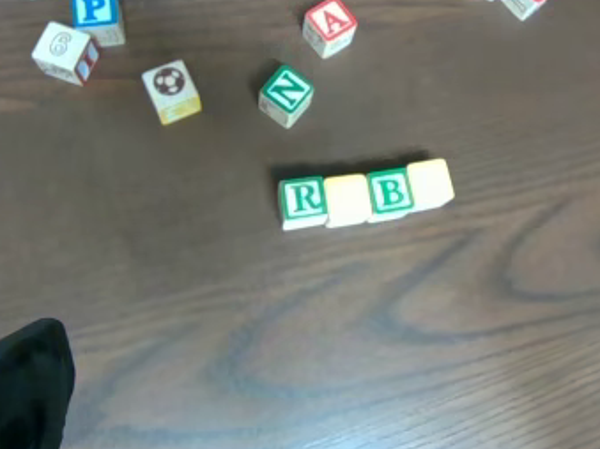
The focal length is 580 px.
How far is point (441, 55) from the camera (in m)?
0.478
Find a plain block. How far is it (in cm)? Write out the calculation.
Position in the image: (170, 87)
Edge pixels: (161, 65), (183, 117)
Apparent size = √((183 − 161)² + (117 − 65)²) = 56 px
Real size ≈ 4.0 cm
Depth = focal length × real size ÷ apparent size = 580 × 4.0 ÷ 56 = 41.4 cm
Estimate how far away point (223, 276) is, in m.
0.397
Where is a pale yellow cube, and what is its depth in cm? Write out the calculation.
Position in the image: (430, 177)
Edge pixels: (426, 162), (435, 207)
Apparent size = √((435 − 426)² + (207 − 162)²) = 46 px
Real size ≈ 3.3 cm
Depth = focal length × real size ÷ apparent size = 580 × 3.3 ÷ 46 = 41.6 cm
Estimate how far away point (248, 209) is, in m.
0.414
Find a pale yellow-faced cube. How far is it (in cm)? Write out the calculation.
Position in the image: (347, 188)
Edge pixels: (347, 175), (349, 225)
Apparent size = √((349 − 347)² + (225 − 175)²) = 50 px
Real size ≈ 3.4 cm
Depth = focal length × real size ÷ apparent size = 580 × 3.4 ÷ 50 = 39.4 cm
